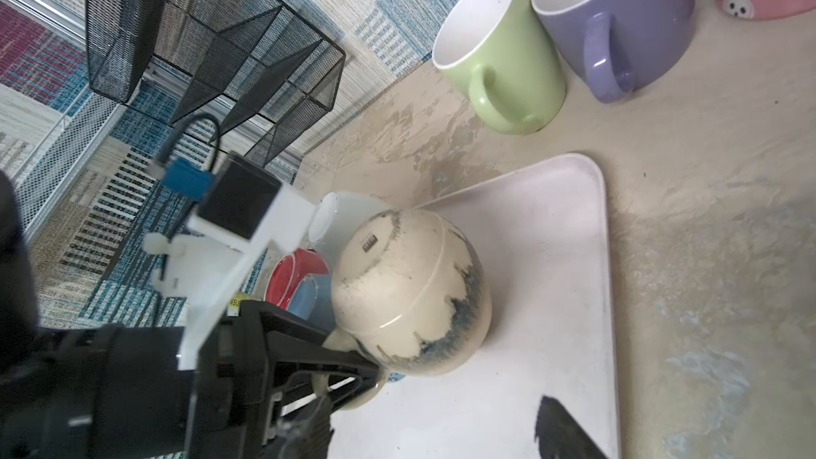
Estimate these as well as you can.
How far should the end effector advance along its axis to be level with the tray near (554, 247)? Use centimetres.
The tray near (554, 247) is 15.4 centimetres ahead.

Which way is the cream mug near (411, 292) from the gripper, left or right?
Left, no doubt.

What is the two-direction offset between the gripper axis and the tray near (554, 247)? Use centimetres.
The alignment correction needed for the tray near (554, 247) in the gripper's frame is 8.8 centimetres to the right and 3.1 centimetres down.

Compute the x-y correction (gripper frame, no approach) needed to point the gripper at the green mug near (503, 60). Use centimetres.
It's 5.0 centimetres to the right and 8.6 centimetres up.

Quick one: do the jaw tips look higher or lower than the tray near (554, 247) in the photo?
The jaw tips are lower in the photo.

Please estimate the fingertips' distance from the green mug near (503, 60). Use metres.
It's 0.234 metres.

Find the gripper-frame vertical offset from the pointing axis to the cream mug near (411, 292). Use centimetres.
The up/down offset of the cream mug near (411, 292) from the tool axis, in gripper coordinates, is 2.4 centimetres down.

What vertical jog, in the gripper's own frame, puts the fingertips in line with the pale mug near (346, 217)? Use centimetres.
For the arm to point straight at the pale mug near (346, 217), its up/down shift in the gripper's frame is 3.2 centimetres down.

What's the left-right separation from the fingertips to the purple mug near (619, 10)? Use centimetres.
10.8 centimetres to the right, more or less.

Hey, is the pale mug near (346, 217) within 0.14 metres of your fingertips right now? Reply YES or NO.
NO

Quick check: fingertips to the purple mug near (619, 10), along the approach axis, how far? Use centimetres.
Looks like 16.5 centimetres.

